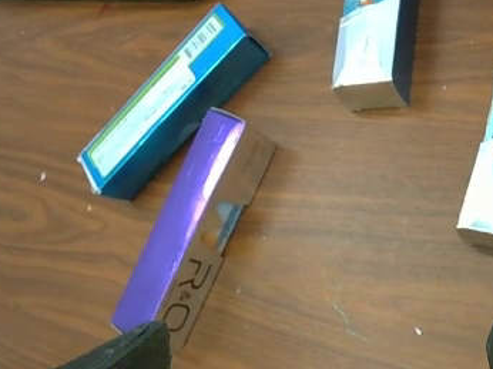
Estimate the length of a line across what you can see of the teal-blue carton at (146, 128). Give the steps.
Real size ≈ 18.9 cm
Opposite edges: (91, 186), (245, 29)
Apparent size = √((245 - 91)² + (186 - 29)²) = 220 px
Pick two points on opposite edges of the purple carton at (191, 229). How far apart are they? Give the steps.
Real size ≈ 5.6 cm
Opposite edges: (158, 214), (224, 245)
Apparent size = √((224 - 158)² + (245 - 214)²) = 73 px
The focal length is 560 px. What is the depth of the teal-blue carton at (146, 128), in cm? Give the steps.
Depth = focal length · real size / apparent size = 560 · 18.9 / 220 = 48.1 cm
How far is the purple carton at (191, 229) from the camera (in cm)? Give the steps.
Depth = focal length · real size / apparent size = 560 · 5.6 / 73 = 43.0 cm
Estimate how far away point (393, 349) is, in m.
0.38
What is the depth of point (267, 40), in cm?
48.5
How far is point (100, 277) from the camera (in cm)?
51.9
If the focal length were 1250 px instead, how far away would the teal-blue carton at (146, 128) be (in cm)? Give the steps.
Depth = focal length · real size / apparent size = 1250 · 18.9 / 220 = 107.4 cm
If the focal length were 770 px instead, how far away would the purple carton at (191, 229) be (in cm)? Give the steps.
Depth = focal length · real size / apparent size = 770 · 5.6 / 73 = 59.1 cm
